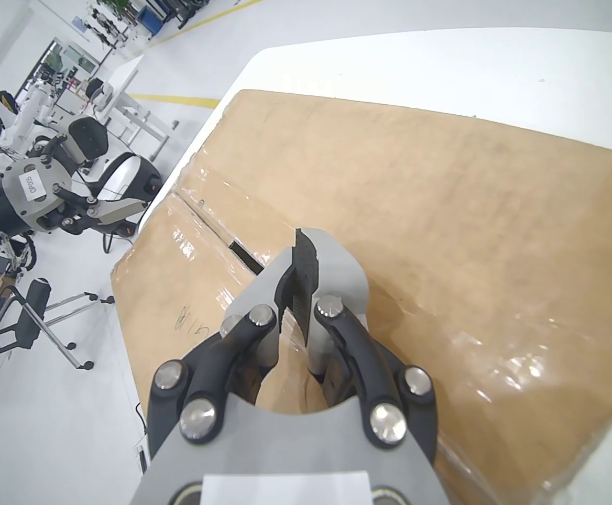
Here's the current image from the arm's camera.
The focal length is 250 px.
**Question:** depth of the point at 264,10
No need to be exact.
**Answer:** About 2355 millimetres.

**Question:** Tell me the distance from the camera to the point at 506,273. No need to be exact.
**Answer:** About 80 millimetres.

**Question:** What distance separates the point at 368,216 from the camera? No need to be exact.
**Answer:** About 114 millimetres.

**Question:** distance from camera to the point at 41,467? No need to be exact.
**Answer:** About 1564 millimetres.

**Question:** How far off is the point at 159,6 from whoever took this picture? No need to be exact.
**Answer:** About 3896 millimetres.

